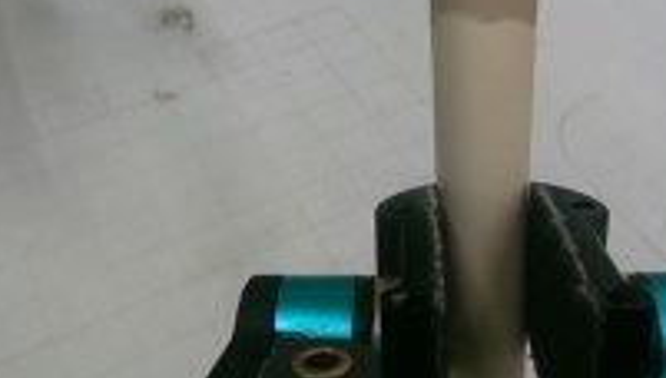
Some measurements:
(1) What is the distance between the camera and point (614, 71) in inches?
Solution: 12.5 in
(2) depth of point (233, 303)
In inches, please.
Solution: 9.9 in
(3) Point (376, 28) — depth in inches?
Solution: 13.7 in
(4) Report the depth value at point (160, 117). In inches, please.
Solution: 12.4 in
